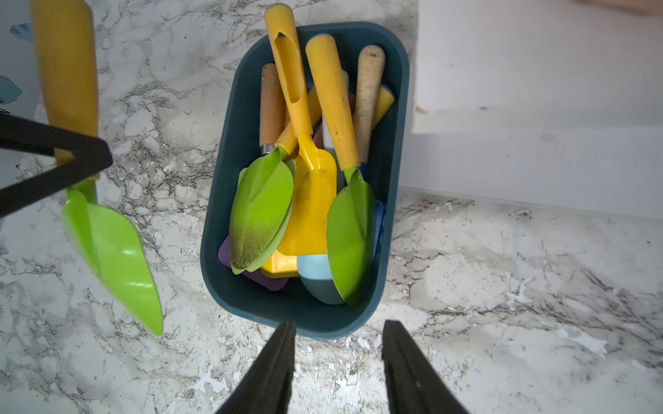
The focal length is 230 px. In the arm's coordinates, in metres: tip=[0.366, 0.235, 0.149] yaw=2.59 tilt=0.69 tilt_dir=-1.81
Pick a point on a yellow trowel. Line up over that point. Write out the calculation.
Yellow trowel: at (311, 200)
Where the gripper would land: (362, 297)
Offset right in the picture ≈ -0.043 m
Offset up in the picture ≈ 0.073 m
Picture right, in the arm's axes = (cos(yaw), sin(yaw)) = (cos(2.59), sin(2.59)) = (-0.852, 0.524)
Picture up, in the arm's axes = (-sin(yaw), cos(yaw)) = (-0.524, -0.852)
Move = offset right × picture right + offset up × picture up = -0.043 × (-0.852, 0.524) + 0.073 × (-0.524, -0.852) = (-0.002, -0.085) m
New position = tip + move = (0.366, 0.235) + (-0.002, -0.085) = (0.364, 0.150) m
Distance to move = √((-0.002)² + (-0.085)²) = 0.085 m
Lined up before the move (within 0.02 m)? 0.085 ≥ 0.02, so no
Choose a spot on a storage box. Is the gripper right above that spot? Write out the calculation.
Storage box: at (222, 200)
Where the gripper would land: (362, 297)
Offset right in the picture ≈ -0.127 m
Offset up in the picture ≈ 0.075 m
Picture right, in the arm's axes = (cos(yaw), sin(yaw)) = (cos(2.59), sin(2.59)) = (-0.852, 0.524)
Picture up, in the arm's axes = (-sin(yaw), cos(yaw)) = (-0.524, -0.852)
Move = offset right × picture right + offset up × picture up = -0.127 × (-0.852, 0.524) + 0.075 × (-0.524, -0.852) = (0.069, -0.130) m
New position = tip + move = (0.366, 0.235) + (0.069, -0.130) = (0.435, 0.105) m
Distance to move = √(0.069² + (-0.130)²) = 0.147 m
Lined up (within 0.02 m)? 0.147 ≥ 0.02, so no
